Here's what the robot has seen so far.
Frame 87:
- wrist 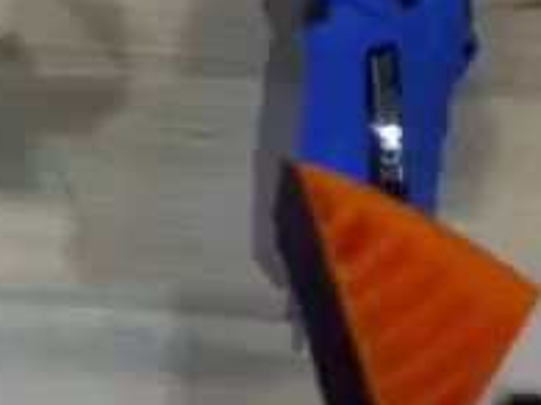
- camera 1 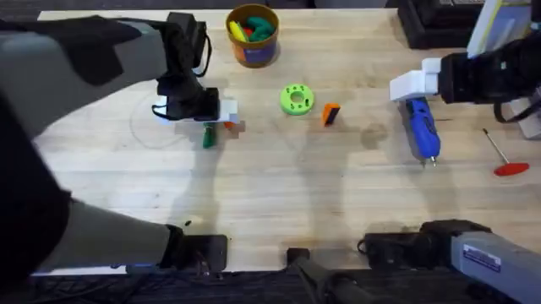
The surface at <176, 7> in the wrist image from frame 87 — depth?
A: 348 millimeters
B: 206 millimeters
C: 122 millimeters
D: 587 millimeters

A

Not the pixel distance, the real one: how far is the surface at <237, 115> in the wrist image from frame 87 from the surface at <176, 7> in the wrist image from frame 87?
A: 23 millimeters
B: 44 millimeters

B

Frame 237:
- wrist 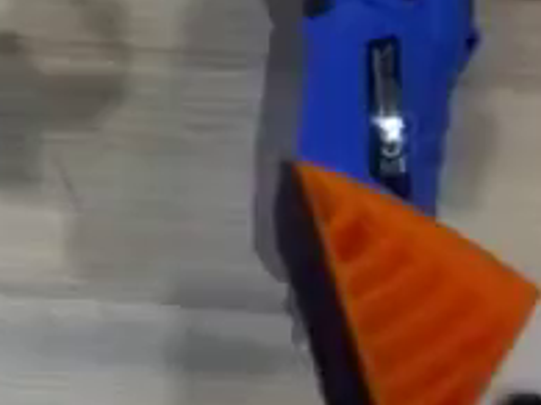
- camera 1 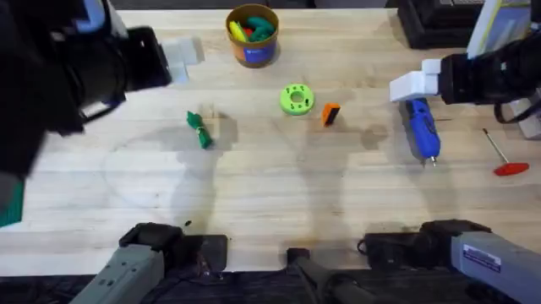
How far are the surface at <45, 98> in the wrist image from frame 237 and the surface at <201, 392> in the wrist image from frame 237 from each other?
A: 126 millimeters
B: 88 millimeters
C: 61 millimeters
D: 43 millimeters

A

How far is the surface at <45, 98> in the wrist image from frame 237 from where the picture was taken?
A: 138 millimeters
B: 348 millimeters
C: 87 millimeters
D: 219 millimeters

B

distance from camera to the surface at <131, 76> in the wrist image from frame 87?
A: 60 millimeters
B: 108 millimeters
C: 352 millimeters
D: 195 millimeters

C

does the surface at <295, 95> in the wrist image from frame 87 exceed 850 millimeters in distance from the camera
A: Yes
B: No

B

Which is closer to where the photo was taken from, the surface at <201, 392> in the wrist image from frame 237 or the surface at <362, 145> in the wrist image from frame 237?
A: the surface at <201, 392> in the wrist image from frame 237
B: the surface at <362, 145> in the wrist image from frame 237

B

